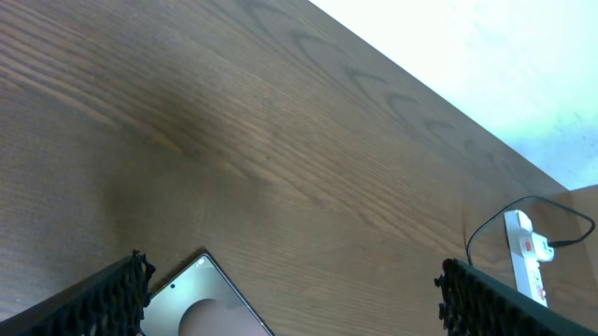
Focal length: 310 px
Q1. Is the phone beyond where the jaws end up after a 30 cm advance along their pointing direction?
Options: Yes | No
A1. No

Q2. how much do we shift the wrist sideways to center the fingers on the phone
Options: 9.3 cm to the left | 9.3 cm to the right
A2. 9.3 cm to the left

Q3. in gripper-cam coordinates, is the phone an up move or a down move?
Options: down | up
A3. down

